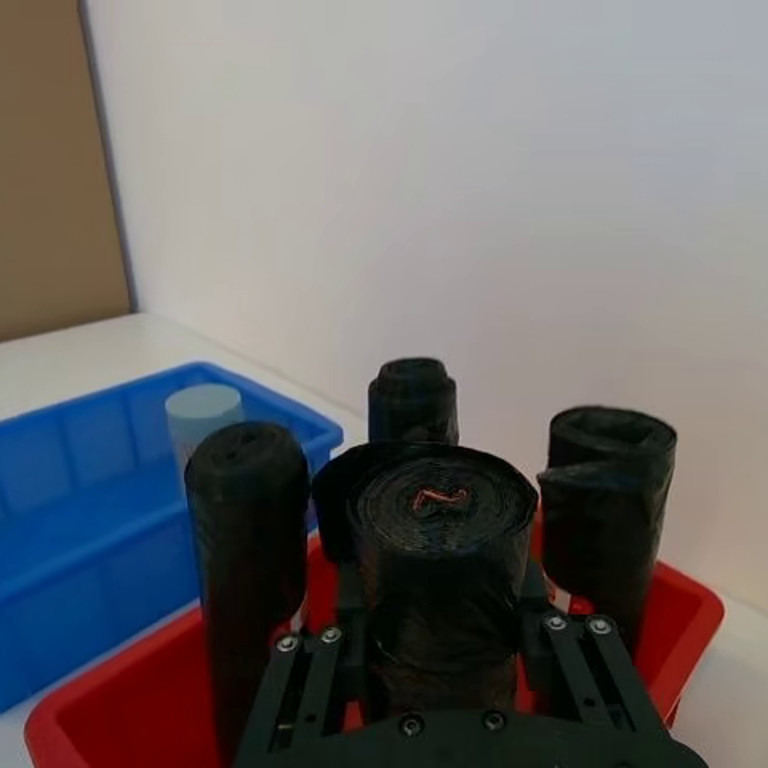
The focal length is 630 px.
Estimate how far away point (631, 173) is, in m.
0.350
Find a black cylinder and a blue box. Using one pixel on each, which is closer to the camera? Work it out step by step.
Black cylinder: at (607, 480), depth ~ 22.2 cm
Blue box: at (55, 536), depth ~ 41.4 cm
Compare the depths: 22.2 < 41.4
Answer: black cylinder
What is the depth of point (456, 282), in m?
0.459
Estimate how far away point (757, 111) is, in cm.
30.0
